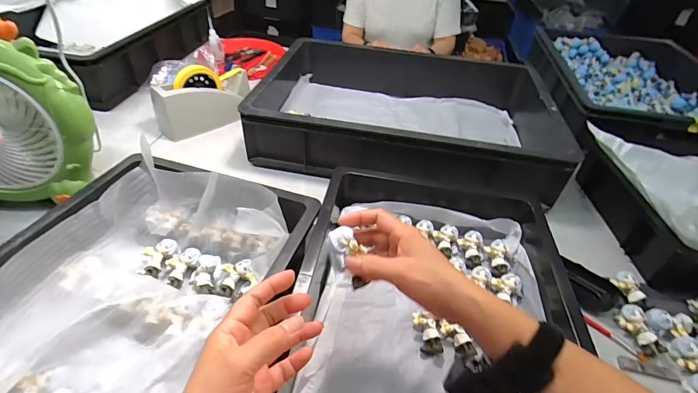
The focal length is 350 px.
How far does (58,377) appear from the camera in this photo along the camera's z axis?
0.344m

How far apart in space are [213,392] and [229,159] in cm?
51.6

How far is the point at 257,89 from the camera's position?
636mm

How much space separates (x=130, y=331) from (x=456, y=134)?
0.673m

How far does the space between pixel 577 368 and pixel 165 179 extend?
0.504 meters

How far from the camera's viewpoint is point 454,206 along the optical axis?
2.109 feet

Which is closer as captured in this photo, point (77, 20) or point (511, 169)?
point (511, 169)

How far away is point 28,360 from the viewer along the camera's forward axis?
13.02 inches

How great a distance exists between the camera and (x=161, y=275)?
465 mm

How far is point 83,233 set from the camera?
1.477 feet

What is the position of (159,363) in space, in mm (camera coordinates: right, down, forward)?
(-180, 158, 334)

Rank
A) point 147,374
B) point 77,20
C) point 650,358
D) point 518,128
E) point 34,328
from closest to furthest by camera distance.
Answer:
1. point 147,374
2. point 34,328
3. point 650,358
4. point 518,128
5. point 77,20

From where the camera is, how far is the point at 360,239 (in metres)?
0.374

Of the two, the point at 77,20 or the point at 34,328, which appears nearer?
the point at 34,328

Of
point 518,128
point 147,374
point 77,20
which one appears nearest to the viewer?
point 147,374

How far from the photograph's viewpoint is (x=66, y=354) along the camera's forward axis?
352 millimetres

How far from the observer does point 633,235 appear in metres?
0.522

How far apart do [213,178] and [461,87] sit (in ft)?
1.999

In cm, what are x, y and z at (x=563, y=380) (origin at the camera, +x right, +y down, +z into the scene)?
(16.5, 14.2, 27.1)

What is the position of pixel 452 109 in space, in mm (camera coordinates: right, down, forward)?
(248, -207, 842)

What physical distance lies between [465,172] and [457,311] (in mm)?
347

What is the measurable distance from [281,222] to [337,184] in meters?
0.096

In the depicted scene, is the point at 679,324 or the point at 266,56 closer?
the point at 679,324
